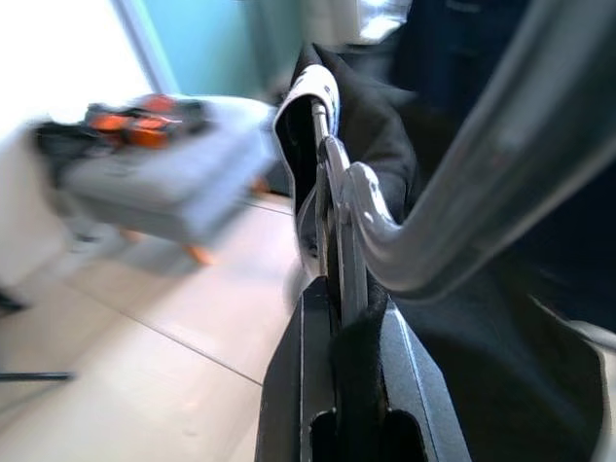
Query: Give me the direct distance from the spot at (x=406, y=260) to the spot at (x=451, y=183).
A: 2.7cm
B: 1.5cm
Result: B
Query: What's the camera depth reading for the spot at (x=320, y=293)?
A: 15.7cm
B: 28.3cm
C: 4.8cm
D: 8.7cm
Result: D
Query: How far from the camera would you say the spot at (x=399, y=283) is?
A: 6.7cm
B: 3.8cm
C: 21.4cm
D: 12.0cm
Result: A
Query: How far does the spot at (x=399, y=283) sit from the spot at (x=320, y=293)?
A: 4.0cm
B: 1.4cm
C: 2.4cm
D: 6.7cm
Result: C
Query: Please report the distance between the lens and the spot at (x=406, y=260).
A: 13.3cm
B: 9.3cm
C: 6.6cm
Result: C
Query: the camera and the spot at (x=451, y=183) less than 10cm apart?
A: Yes
B: No
Result: A
Query: Report the point-to-point distance between the spot at (x=286, y=405) and the spot at (x=419, y=408). Measure in cm.
Result: 2.2cm
